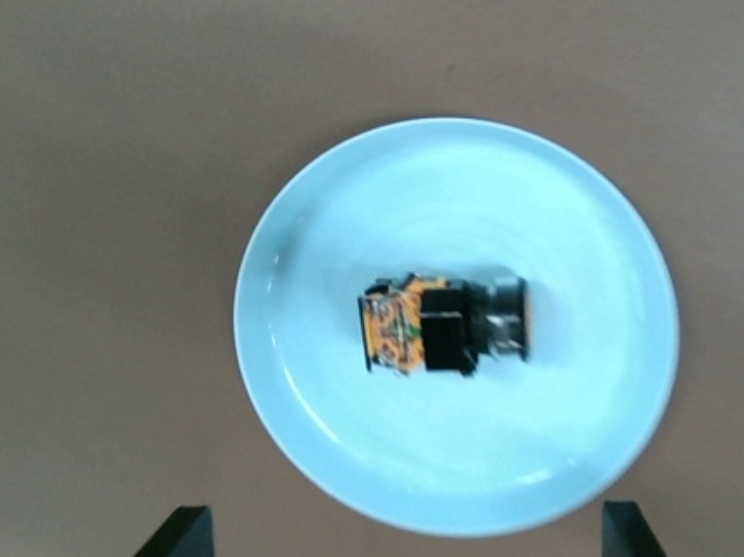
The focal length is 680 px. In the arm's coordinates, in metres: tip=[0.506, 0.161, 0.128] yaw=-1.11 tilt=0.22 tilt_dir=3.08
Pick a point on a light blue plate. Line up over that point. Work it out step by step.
Light blue plate: pixel (500, 449)
Spot straight below the gripper: (456, 348)
Offset right in the picture ≈ 0.016 m
Offset up in the picture ≈ -0.060 m
Picture right, in the arm's axes = (cos(yaw), sin(yaw)) = (cos(-1.11), sin(-1.11)) = (0.445, -0.896)
Picture up, in the arm's axes = (-sin(yaw), cos(yaw)) = (0.896, 0.445)
Move = offset right × picture right + offset up × picture up = 0.016 × (0.445, -0.896) + (-0.060) × (0.896, 0.445) = (-0.047, -0.041) m
Goal = tip + move = (0.506, 0.161) + (-0.047, -0.041) = (0.459, 0.120) m
Distance to move = √((-0.047)² + (-0.041)²) = 0.062 m
Lined up to begin with (within 0.02 m)? 0.062 ≥ 0.02, so no
